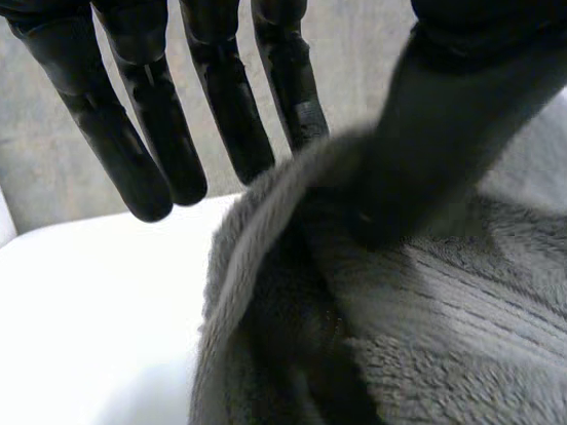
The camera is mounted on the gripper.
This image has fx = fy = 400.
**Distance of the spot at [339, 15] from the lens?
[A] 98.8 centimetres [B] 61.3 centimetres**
B

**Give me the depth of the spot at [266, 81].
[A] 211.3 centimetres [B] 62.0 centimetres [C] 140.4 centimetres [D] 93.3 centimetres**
B

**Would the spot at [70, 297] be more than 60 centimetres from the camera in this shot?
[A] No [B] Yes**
A

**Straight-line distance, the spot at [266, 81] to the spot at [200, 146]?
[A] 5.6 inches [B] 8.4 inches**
A

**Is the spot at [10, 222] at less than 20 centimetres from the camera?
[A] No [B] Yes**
A

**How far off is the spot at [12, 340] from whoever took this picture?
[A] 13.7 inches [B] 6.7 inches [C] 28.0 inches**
A

